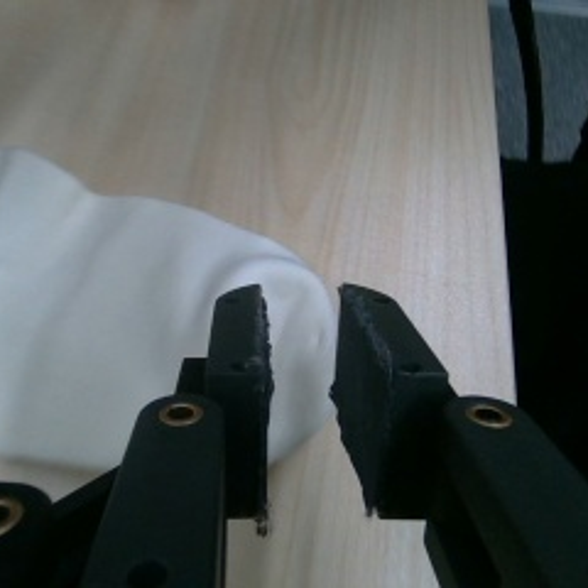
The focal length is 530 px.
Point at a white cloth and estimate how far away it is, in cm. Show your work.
Location: (47, 290)
Opposite edges: (31, 458), (120, 196)
Span in the image = sqrt((120 - 31)^2 + (458 - 196)^2) = 277 px
Real span: about 8.5 cm
Depth = focal length * real span / span in the image = 530 * 8.5 / 277 = 16.3 cm
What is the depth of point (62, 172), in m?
0.181
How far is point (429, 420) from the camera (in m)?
0.073
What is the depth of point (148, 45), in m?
0.206
